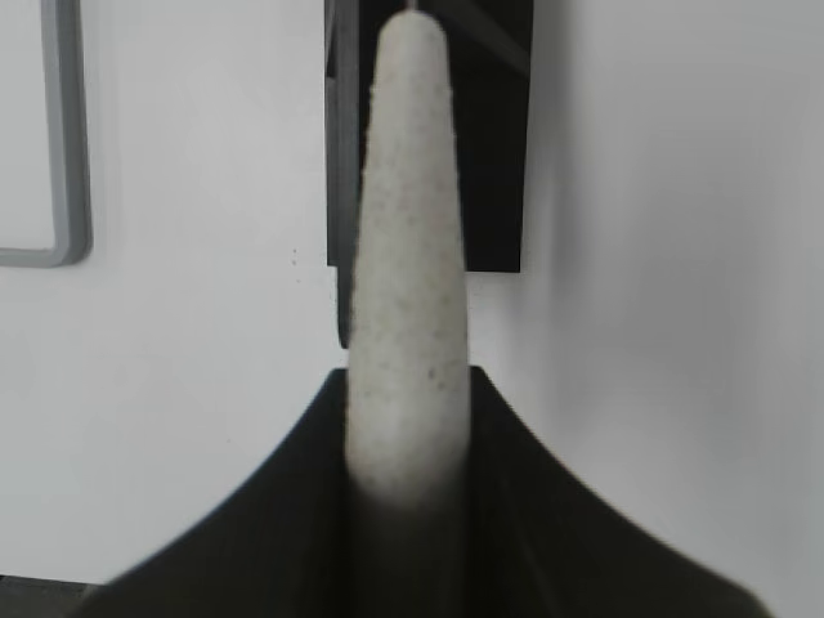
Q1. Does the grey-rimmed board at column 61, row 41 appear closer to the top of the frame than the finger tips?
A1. Yes.

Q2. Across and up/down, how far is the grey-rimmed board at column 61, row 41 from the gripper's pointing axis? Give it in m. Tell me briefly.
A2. The gripper should go 0.132 m left and 0.057 m up.

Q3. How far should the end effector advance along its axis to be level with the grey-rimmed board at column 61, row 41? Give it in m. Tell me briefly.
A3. I'd say 0.169 m.

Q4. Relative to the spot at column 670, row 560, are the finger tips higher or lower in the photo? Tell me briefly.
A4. The finger tips are higher in the photo.

